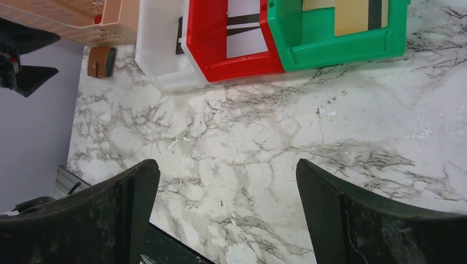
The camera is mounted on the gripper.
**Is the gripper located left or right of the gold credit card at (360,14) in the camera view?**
Left.

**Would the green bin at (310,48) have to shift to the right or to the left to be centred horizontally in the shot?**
Left.

